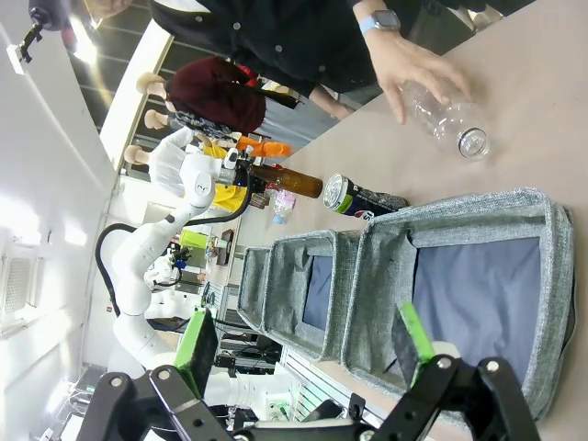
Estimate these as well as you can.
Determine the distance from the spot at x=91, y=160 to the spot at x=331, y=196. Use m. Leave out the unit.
4.420
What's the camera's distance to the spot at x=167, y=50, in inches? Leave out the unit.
184.9
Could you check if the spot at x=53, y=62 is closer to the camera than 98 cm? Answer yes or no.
no
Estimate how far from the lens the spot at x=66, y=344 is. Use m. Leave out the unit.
3.653
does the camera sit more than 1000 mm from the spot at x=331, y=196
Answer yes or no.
no
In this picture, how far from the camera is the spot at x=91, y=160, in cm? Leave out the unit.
382.7
